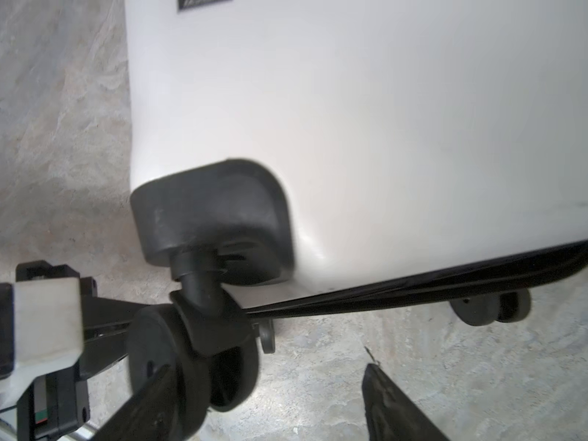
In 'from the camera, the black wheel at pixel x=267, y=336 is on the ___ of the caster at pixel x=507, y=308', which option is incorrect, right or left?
right
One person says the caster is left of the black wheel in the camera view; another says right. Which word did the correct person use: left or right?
right
